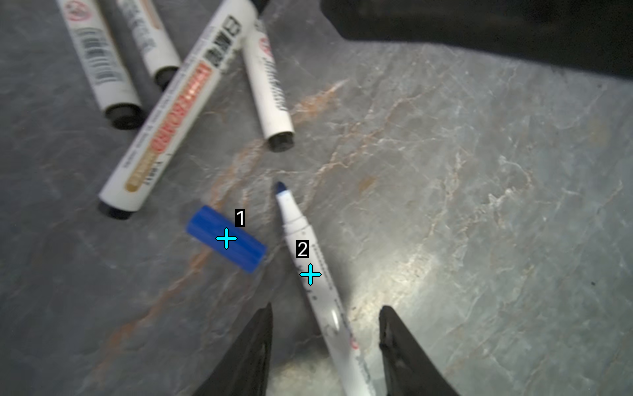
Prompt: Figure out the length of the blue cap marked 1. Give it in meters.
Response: 0.035

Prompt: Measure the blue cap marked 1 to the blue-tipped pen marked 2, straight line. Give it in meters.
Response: 0.041

